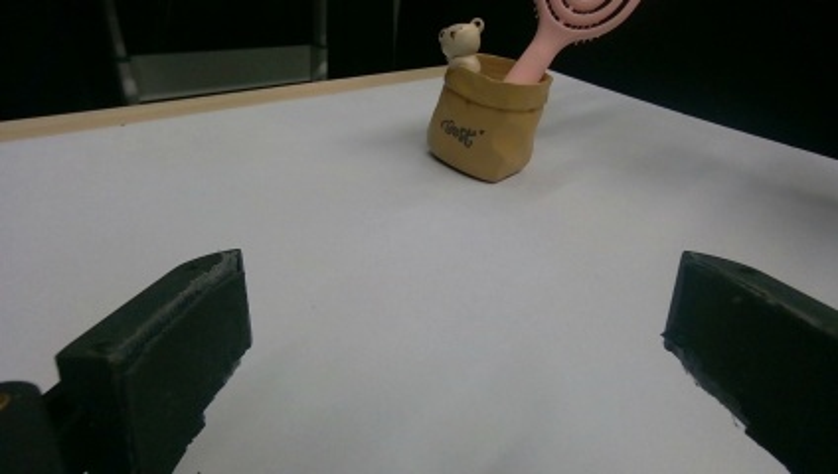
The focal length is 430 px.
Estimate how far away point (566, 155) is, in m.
0.408
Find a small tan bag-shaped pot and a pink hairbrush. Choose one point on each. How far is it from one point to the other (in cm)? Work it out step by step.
Small tan bag-shaped pot: pixel (487, 113), depth ≈ 30.3 cm
Pink hairbrush: pixel (574, 20), depth ≈ 30.0 cm
Difference across the image ≈ 8.9 cm
Depth difference = 30.3 - 30.0 = 0.3 cm
Total distance = sqrt(difference across the image^2 + depth difference^2) = sqrt(8.9^2 + 0.3^2) = 8.9 cm
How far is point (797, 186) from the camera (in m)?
0.424
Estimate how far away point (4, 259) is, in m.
0.199
